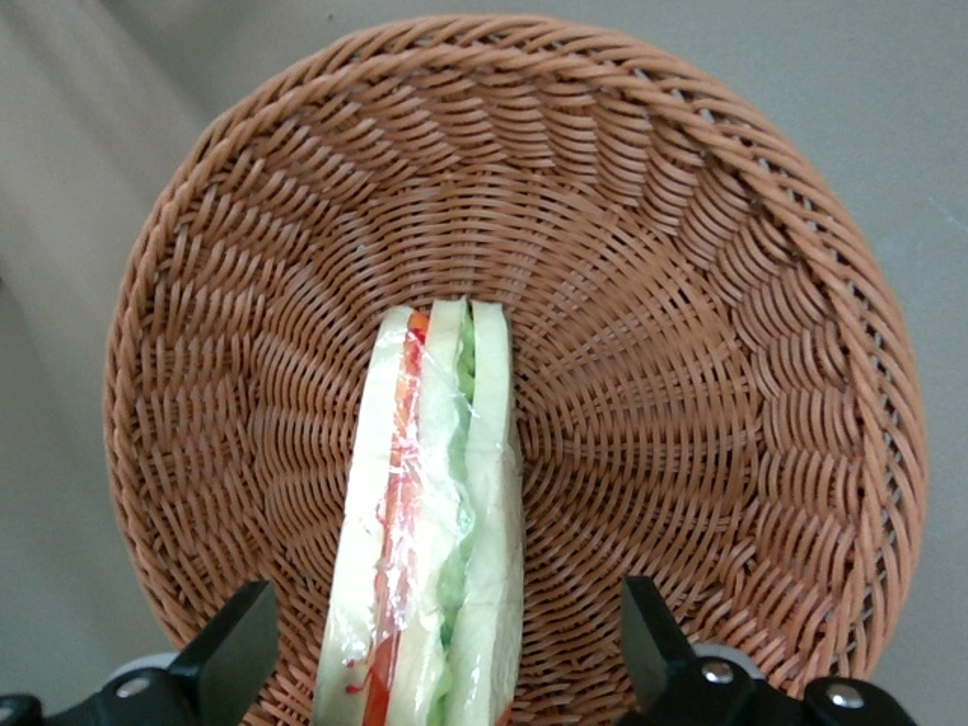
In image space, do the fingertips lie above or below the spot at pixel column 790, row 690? Above.
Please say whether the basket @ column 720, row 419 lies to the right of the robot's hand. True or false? True.
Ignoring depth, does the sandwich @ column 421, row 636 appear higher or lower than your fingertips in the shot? Lower.
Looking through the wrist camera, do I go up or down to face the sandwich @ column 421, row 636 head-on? Down.
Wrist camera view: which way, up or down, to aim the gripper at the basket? Up.
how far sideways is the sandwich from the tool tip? Left 0.6 cm.
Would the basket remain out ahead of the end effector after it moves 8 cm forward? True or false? False.
